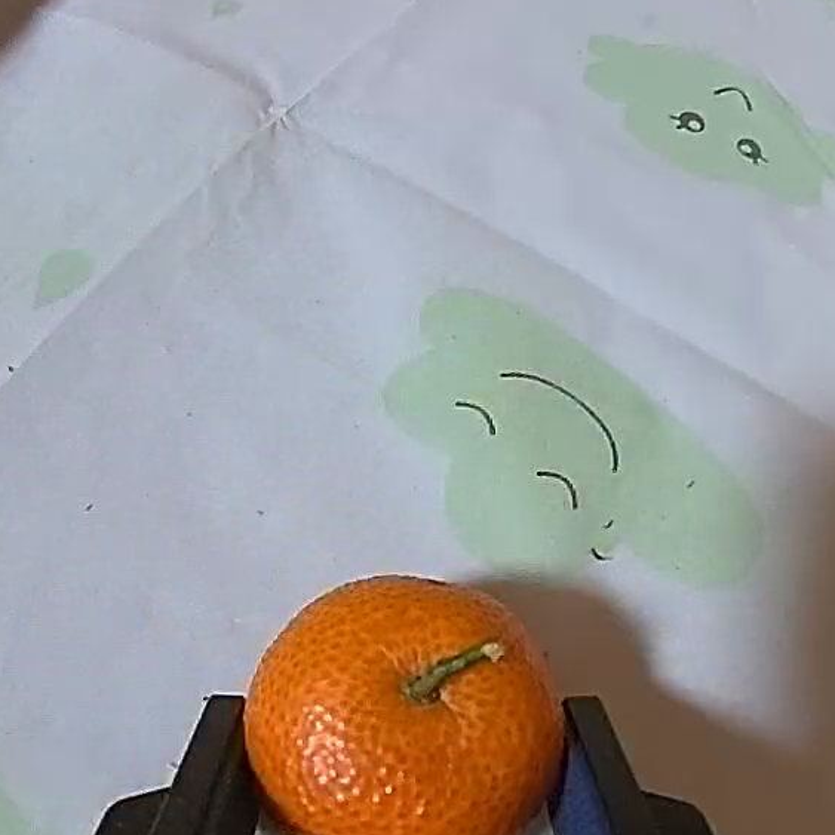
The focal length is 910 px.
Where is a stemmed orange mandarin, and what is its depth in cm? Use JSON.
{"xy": [404, 730], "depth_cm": 9.7}
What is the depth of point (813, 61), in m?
0.201
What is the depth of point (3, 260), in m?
0.160
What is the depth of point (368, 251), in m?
0.165
